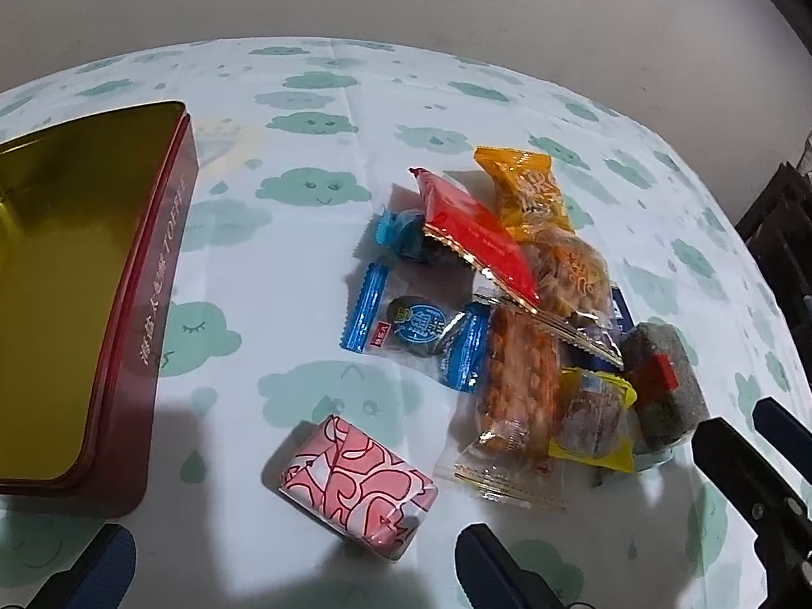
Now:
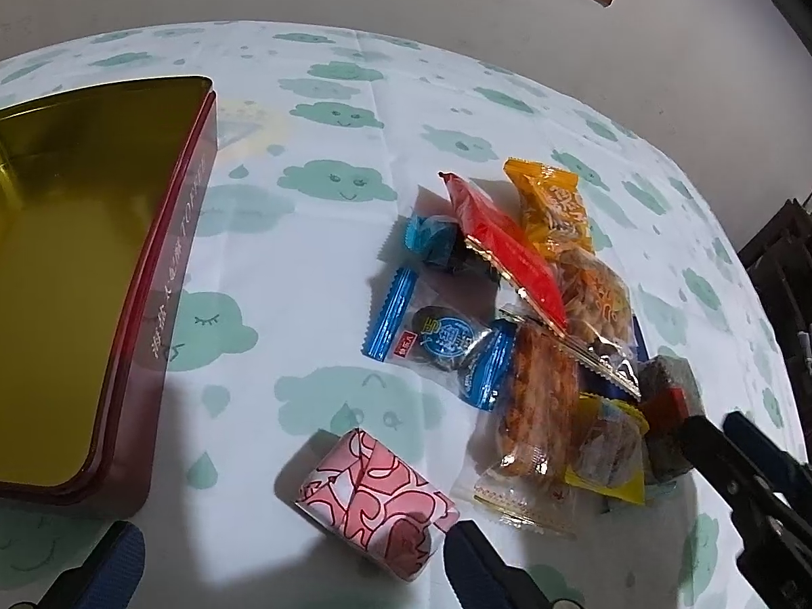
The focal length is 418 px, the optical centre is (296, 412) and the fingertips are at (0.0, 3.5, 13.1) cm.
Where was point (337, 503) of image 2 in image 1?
[314, 485]
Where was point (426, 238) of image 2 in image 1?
[397, 232]
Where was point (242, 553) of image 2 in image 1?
[231, 540]
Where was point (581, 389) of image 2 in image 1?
[563, 365]
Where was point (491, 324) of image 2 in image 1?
[464, 308]
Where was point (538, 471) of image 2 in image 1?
[518, 446]
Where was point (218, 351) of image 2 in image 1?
[205, 355]
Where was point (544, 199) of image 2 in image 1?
[516, 183]
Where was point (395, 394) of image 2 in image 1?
[374, 383]
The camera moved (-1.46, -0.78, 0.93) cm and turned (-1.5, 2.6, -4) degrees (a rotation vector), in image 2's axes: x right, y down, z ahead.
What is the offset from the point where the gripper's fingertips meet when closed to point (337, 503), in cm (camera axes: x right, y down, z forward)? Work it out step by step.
Same point in image 1: (314, 485)
Lens distortion: small
With the camera's turn undone = (314, 485) rotated by (1.5, -2.6, 4) degrees = (290, 474)
Parallax in x = 290 - 337 = -47 px
Pixels from centre = 290 - 296 = -6 px
Depth = (focal length * move right - pixels from centre * move ahead) / parallax = (418 * (-1.46) - (-6) * 0.93) / (-47) = (-610.28 - (-5.58)) / (-47) = -604.7 / (-47) = 12.9 cm
Right of the camera = (x - centre x) * depth / focal length = (337 - 296) * 12.9 / 418 = 1.3 cm
Down from the camera = (y - centre y) * depth / focal length = (503 - 412) * 12.9 / 418 = 2.8 cm
From the fingertips = (right, down, depth) - fingertips = (1.3, 2.8, 12.9) - (0.0, 3.5, 13.1) = (1.3, -0.7, -0.2) cm
Would the fingertips close on that exact spot? yes
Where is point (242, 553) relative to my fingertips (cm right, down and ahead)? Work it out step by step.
Same point in image 1: (231, 540)
Lens distortion: small
With the camera's turn undone = (231, 540) rotated by (1.5, -2.6, 4) degrees = (204, 524)
Parallax in x = 204 - 242 = -38 px
Pixels from centre = 204 - 296 = -92 px
Depth = (focal length * move right - pixels from centre * move ahead) / parallax = (418 * (-1.46) - (-92) * 0.93) / (-38) = (-610.28 - (-85.56)) / (-38) = -524.72 / (-38) = 13.8 cm
Right of the camera ≈ -1.9 cm
Down from the camera ≈ 4.9 cm
From the fingertips = (right, down, depth) - fingertips = (-1.9, 4.9, 13.8) - (0.0, 3.5, 13.1) = (-1.9, 1.4, 0.7) cm
Would the fingertips close on that exact spot? maybe
